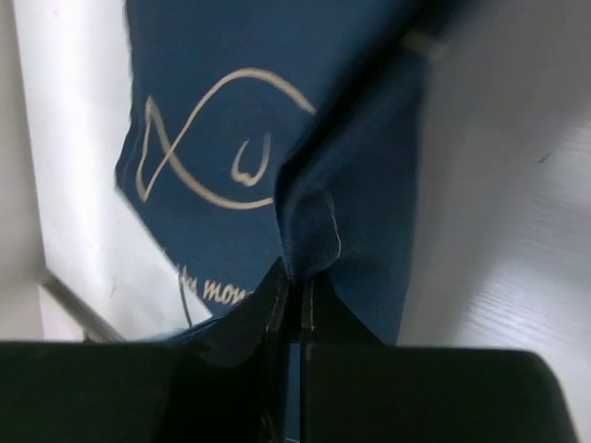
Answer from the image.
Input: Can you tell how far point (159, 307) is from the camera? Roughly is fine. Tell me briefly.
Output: That's 0.51 metres.
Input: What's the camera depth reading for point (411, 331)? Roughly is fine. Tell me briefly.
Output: 0.27 metres.
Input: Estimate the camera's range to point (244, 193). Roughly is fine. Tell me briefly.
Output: I'd say 0.34 metres.
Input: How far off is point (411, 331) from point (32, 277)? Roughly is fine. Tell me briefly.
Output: It's about 0.76 metres.
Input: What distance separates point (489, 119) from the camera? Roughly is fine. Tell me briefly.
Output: 0.21 metres or so.
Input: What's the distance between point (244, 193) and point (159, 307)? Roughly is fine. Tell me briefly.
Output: I get 0.24 metres.
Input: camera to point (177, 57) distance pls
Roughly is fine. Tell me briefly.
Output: About 0.37 metres from the camera.
